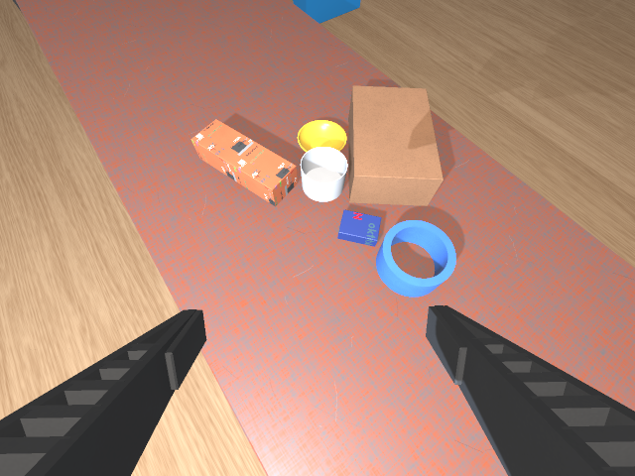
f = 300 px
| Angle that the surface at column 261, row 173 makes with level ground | 0 deg |
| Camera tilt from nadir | 27 deg |
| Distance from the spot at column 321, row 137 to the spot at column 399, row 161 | 174 mm |
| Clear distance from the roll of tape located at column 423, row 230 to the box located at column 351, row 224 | 7 mm |
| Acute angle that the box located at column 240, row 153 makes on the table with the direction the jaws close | 37 deg |
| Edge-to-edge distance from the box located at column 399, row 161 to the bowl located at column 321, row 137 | 6 mm |
